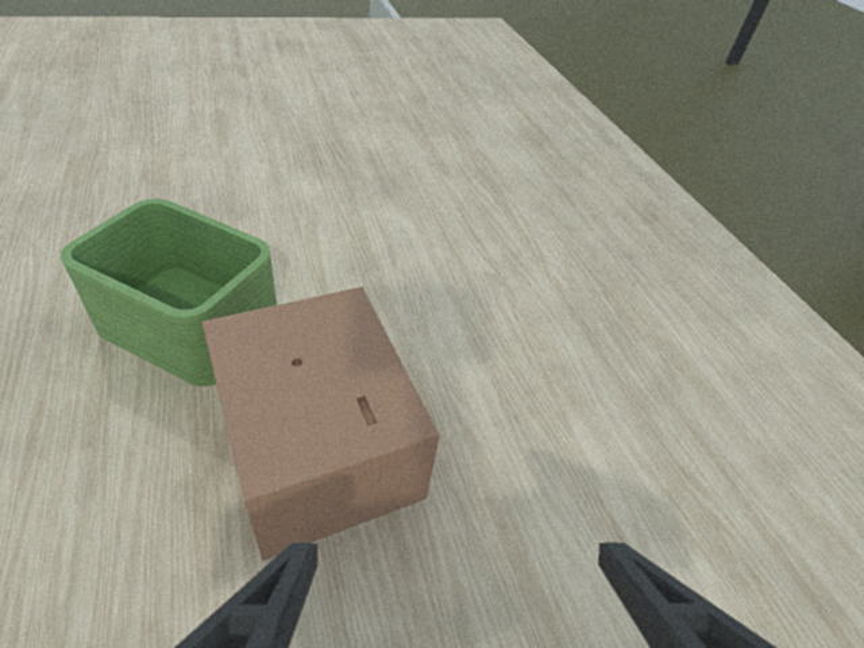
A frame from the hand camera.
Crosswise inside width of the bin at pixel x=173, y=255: 0.061 m
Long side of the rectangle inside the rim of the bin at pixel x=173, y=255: 0.084 m
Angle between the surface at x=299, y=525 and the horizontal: 90 deg
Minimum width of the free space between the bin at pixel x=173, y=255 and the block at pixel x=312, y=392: 0.008 m
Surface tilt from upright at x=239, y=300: 0 deg
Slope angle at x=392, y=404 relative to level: 0 deg
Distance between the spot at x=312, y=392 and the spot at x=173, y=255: 0.176 m
